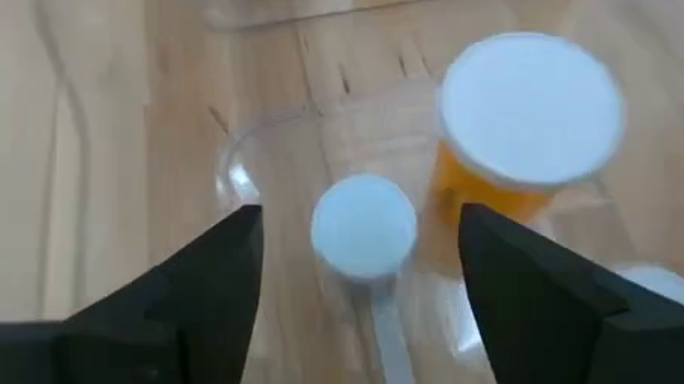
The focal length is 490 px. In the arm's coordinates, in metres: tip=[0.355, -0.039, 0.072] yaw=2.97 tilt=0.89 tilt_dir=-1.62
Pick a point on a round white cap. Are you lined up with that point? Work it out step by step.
Round white cap: at (363, 221)
Spot straight below the gripper: (359, 256)
Offset right in the image: about 0.002 m
Offset up in the image: about 0.010 m
Image right, in the arm's axes = (cos(yaw), sin(yaw)) = (cos(2.97), sin(2.97)) = (-0.985, 0.171)
Image up, in the arm's axes = (-sin(yaw), cos(yaw)) = (-0.171, -0.985)
Move = offset right * image right + offset up * image up = 0.002 * (-0.985, 0.171) + 0.010 * (-0.171, -0.985) = (-0.004, -0.010) m
Goal = tip + move = (0.355, -0.039) + (-0.004, -0.010) = (0.351, -0.049) m
Length of the move = sqrt((-0.004)^2 + (-0.010)^2) = 0.011 m
Lined up (within 0.02 m)? 0.011 < 0.02, so yes
